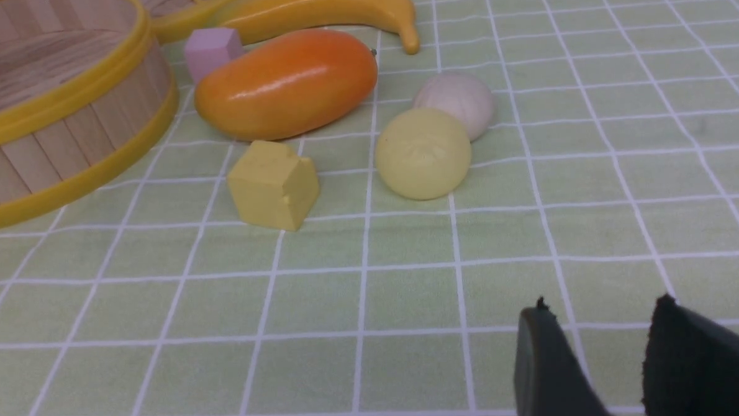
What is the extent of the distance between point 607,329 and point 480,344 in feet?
0.187

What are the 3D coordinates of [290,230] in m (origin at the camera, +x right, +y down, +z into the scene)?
(-0.044, 0.013, 0.319)

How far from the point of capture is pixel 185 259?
1.032ft

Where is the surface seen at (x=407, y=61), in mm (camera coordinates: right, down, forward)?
(30, -117, 448)

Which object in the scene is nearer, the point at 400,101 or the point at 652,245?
the point at 652,245

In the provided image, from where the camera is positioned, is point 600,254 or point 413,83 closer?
point 600,254

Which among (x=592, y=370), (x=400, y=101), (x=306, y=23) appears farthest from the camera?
(x=306, y=23)

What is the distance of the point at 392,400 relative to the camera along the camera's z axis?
0.786 ft

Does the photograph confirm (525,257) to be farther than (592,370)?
Yes

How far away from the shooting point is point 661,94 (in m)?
0.375

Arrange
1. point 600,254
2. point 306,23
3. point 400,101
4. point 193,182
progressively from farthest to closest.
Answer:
point 306,23
point 400,101
point 193,182
point 600,254

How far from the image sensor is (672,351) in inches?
3.78

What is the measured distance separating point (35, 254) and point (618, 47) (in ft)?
1.374

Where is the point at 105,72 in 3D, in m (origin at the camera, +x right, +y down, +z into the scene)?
(-0.163, -0.084, 0.354)

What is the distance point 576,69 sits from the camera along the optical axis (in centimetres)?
40.9

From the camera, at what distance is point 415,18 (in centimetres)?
46.9

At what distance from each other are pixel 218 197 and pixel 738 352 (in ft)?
0.997

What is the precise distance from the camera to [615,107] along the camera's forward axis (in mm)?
370

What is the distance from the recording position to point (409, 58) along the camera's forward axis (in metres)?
0.452

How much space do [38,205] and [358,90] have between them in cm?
21.3

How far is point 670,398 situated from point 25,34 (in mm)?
542

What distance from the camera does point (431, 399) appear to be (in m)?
0.238

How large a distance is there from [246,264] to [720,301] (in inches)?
9.16
